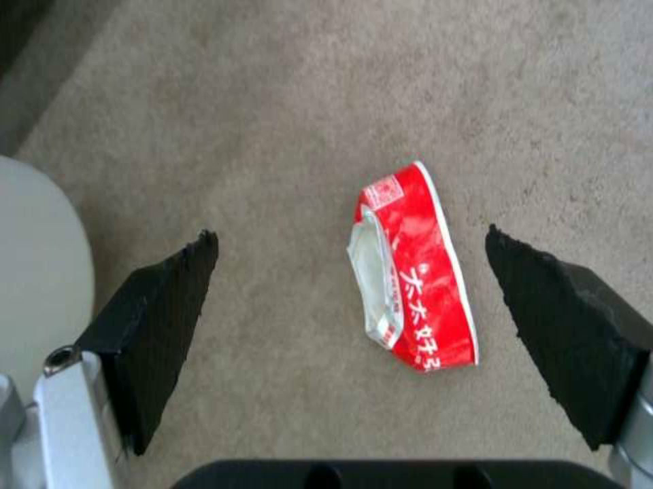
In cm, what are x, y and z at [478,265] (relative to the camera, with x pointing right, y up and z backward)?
(15.4, -1.7, -34.2)

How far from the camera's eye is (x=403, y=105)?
1.278 ft

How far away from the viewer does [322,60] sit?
424 mm

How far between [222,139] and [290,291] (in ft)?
0.597

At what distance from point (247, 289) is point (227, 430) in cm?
12.1

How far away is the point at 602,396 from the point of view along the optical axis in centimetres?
7.7

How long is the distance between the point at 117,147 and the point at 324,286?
339mm

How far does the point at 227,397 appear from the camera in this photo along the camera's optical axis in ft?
1.237

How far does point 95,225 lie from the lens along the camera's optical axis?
17.73 inches

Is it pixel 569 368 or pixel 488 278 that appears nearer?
pixel 569 368

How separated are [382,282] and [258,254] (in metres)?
0.157

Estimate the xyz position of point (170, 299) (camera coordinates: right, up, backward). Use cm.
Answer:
(-4.4, -1.2, -9.1)

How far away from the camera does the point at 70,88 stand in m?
0.506

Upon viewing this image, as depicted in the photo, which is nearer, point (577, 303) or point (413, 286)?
point (577, 303)

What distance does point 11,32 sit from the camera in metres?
0.561

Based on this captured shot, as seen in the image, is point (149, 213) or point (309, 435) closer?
point (309, 435)

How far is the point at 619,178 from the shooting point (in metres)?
0.326

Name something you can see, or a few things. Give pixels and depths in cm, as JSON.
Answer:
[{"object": "red-white snack packet", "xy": [411, 272], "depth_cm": 33.3}]
